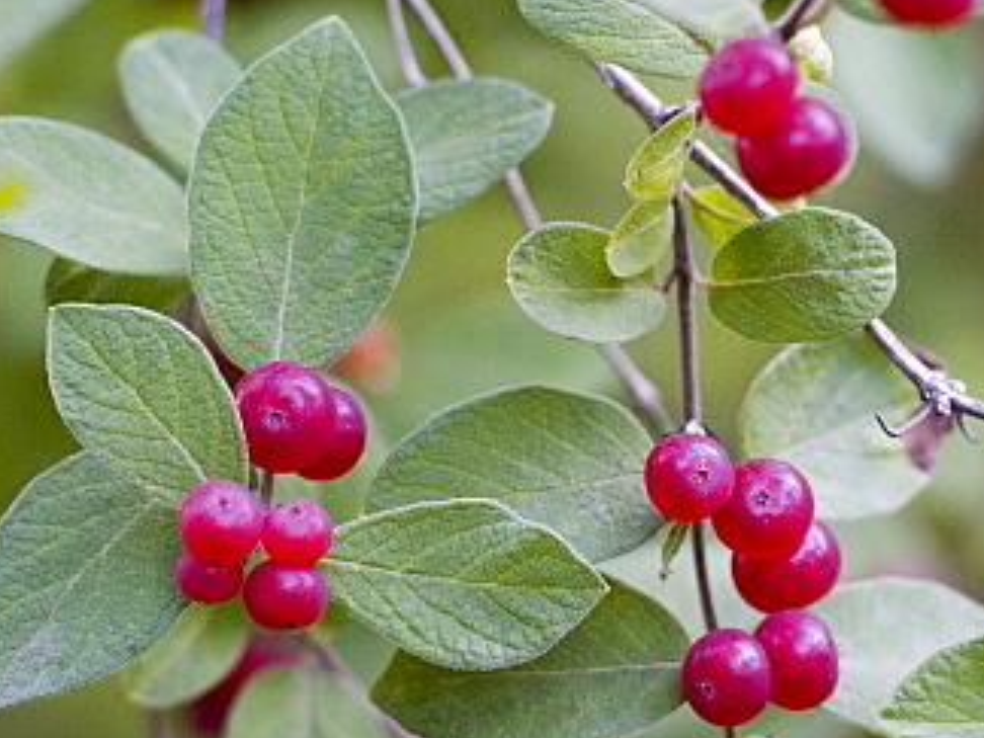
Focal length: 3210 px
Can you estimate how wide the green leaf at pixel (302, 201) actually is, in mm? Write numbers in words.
Seventeen millimetres.
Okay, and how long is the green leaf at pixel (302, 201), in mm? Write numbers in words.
Twenty-six millimetres.
